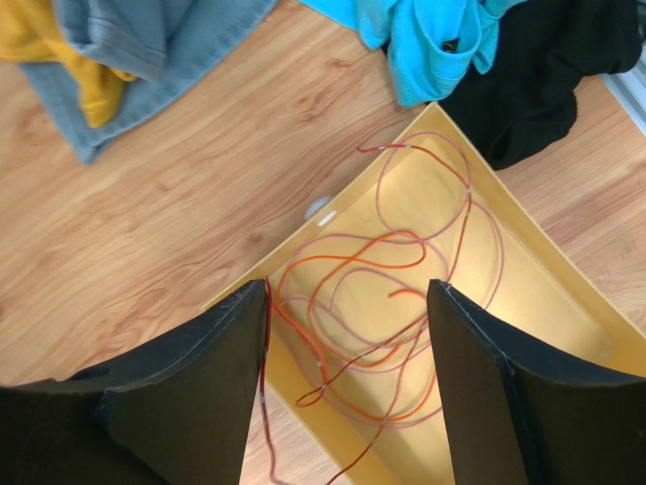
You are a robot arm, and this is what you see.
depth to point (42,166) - 0.358 m
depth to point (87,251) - 0.349 m
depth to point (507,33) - 0.280 m
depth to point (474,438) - 0.091 m
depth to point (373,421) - 0.305 m
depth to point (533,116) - 0.273 m
